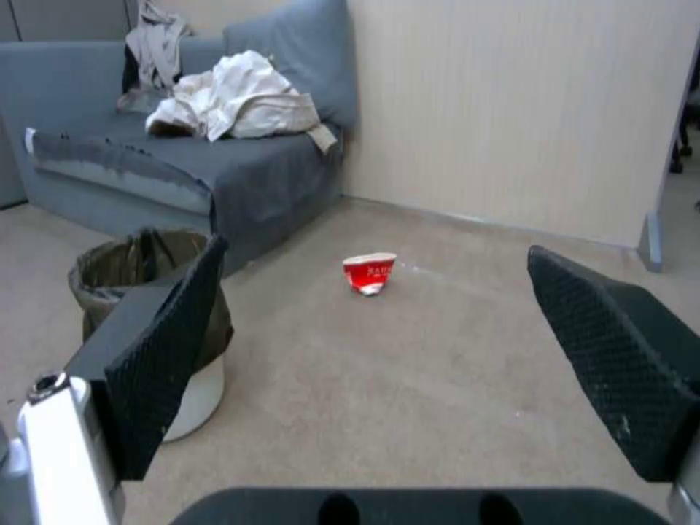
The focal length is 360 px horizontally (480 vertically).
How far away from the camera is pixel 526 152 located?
4.255 feet

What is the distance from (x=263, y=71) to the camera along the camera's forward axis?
4.133 feet

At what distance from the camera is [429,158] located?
4.822 feet

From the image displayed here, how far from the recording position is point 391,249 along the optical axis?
50.03 inches

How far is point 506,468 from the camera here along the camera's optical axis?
608 millimetres

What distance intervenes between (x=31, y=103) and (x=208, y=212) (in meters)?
1.255

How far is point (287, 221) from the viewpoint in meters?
1.329

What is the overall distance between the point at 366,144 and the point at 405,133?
186mm

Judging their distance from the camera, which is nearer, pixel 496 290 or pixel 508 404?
pixel 508 404

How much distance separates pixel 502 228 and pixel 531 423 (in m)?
0.818

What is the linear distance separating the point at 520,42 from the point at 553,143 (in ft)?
0.937

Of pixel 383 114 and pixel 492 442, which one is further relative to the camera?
pixel 383 114

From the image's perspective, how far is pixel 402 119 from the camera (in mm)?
1477

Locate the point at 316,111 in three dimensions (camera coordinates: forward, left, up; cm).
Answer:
(145.5, 13.8, 46.9)

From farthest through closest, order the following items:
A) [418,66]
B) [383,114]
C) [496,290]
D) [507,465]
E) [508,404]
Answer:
[383,114], [418,66], [496,290], [508,404], [507,465]

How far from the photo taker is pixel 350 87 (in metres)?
1.465

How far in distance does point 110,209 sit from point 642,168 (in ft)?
6.186

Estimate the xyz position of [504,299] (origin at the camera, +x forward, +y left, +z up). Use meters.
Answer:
(1.011, -0.438, -0.074)

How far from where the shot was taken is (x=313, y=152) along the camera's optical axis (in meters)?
1.364

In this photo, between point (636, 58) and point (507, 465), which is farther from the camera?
point (636, 58)

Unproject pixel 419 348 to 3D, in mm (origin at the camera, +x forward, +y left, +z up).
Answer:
(858, -165, -151)

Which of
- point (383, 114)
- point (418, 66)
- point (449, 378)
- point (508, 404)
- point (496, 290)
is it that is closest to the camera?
point (508, 404)

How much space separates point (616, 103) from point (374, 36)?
0.872 m
